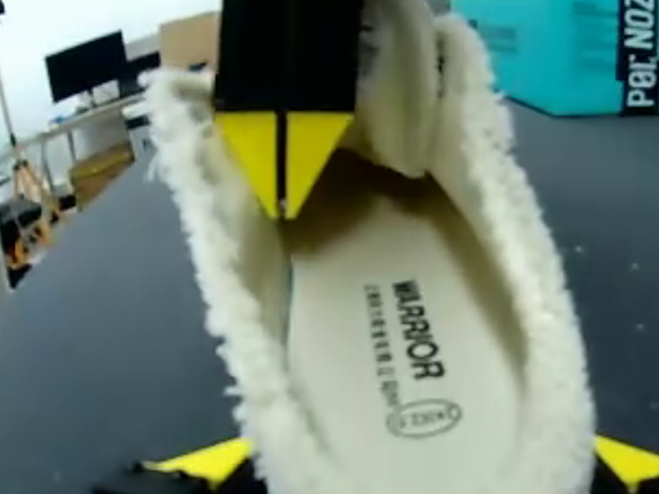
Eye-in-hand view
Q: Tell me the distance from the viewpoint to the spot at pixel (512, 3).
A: Its depth is about 0.441 meters.
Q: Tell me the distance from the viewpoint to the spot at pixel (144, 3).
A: Its depth is about 2.794 meters.
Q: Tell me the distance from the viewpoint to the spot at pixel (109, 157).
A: Its depth is about 2.861 meters.
